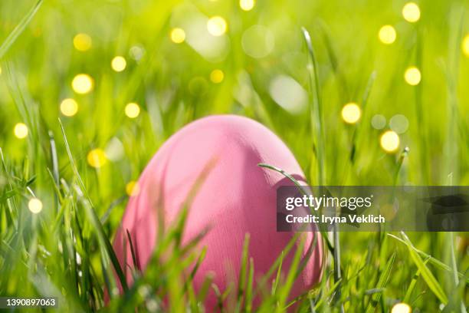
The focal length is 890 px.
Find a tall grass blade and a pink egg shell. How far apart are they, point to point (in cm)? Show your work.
Tall grass blade: at (315, 109), depth ≈ 20.9 cm
Pink egg shell: at (218, 201), depth ≈ 18.4 cm
Gap across the image ≈ 3.0 cm
Depth gap = 20.9 - 18.4 = 2.5 cm
Total distance = √(gap across the image² + depth gap²) = √(3.0² + 2.5²) = 3.9 cm
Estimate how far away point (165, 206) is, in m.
0.187
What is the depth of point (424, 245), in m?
0.221
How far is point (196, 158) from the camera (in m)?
0.190
